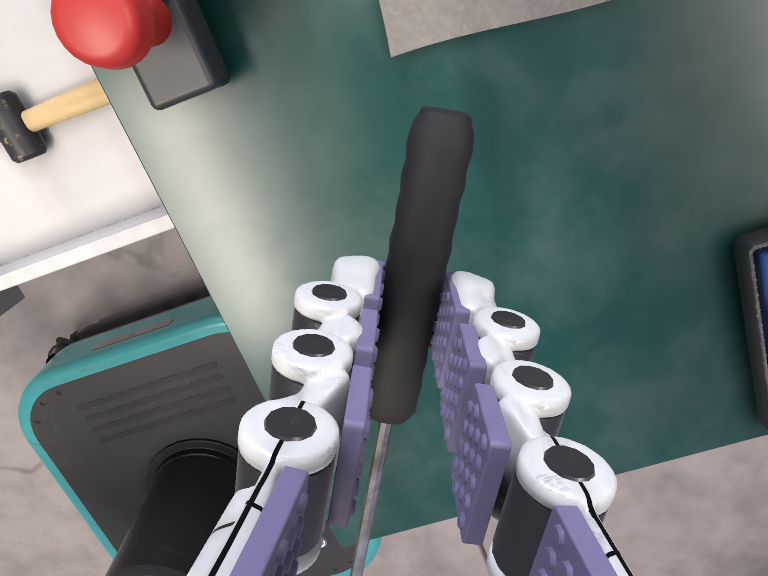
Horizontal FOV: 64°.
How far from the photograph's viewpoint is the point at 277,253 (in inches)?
11.42

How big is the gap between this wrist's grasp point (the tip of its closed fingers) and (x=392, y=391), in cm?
2.3

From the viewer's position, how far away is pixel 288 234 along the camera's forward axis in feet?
0.939

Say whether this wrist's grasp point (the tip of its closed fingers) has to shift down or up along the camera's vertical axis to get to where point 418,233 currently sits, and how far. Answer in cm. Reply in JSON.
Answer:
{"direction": "up", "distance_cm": 2.5}

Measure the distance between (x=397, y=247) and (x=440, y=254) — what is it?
0.011 m

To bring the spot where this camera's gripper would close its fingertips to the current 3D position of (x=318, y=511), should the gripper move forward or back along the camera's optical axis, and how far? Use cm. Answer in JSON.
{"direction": "back", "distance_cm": 5.6}

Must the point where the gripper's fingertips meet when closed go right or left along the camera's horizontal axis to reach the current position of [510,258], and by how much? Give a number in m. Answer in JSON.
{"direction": "right", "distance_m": 0.053}

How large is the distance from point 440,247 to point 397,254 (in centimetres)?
1.1

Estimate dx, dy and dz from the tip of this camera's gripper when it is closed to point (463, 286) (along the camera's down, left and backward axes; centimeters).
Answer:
(-1.2, -1.3, -0.2)

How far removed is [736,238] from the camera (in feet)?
0.927

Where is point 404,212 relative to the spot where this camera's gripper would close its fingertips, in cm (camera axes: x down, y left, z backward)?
(-3.0, 0.1, 0.2)

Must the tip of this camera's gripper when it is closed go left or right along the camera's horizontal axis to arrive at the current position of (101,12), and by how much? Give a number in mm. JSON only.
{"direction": "left", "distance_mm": 89}

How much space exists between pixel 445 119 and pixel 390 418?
8.1 centimetres

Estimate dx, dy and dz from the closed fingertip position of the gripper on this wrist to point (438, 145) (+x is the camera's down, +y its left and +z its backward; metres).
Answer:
(-0.044, -0.006, 0.010)

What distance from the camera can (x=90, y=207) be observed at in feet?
1.844

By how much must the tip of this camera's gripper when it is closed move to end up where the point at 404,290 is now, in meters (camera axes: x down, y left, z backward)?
(-0.011, 0.001, -0.005)

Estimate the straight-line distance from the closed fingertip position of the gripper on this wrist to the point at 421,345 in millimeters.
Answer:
13

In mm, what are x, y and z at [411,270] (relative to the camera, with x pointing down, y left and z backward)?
(-4, -7, -151)

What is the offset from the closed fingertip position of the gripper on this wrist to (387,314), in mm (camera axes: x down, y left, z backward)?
(-5, 5, -9)

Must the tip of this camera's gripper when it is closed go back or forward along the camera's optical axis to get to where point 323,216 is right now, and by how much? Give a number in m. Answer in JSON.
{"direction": "forward", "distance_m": 0.133}
